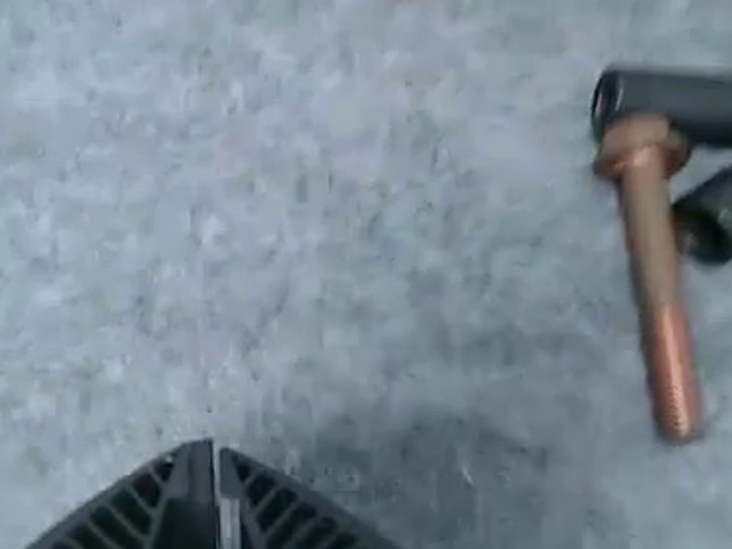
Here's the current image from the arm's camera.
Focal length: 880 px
Query: Give me the range from the camera to pixel column 211, row 166. In centimeters, please. Leave out the unit.
Result: 21.2
Query: For pixel column 376, row 113 and pixel column 220, row 421, how much farther from the camera is the first? In centimeters, please. Leave out the unit.
Result: 4.5
Query: How far into the scene is pixel column 187, row 417, counting from the camera? In centimeters, please. Leave out the unit.
Result: 17.9
Query: the depth at pixel column 246, row 209? In centimeters, please. Leave out the unit.
Result: 20.7
